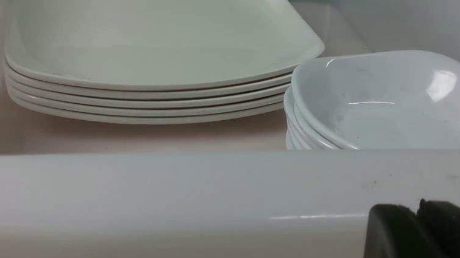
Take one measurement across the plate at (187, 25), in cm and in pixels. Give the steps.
True size ≈ 22.2 cm
Edges: (9, 26), (306, 23)
Size in pixels = √((306 − 9)² + (26 − 23)²) = 297 px
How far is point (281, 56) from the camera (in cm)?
40.7
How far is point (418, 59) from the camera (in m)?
0.350
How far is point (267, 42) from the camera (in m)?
0.436
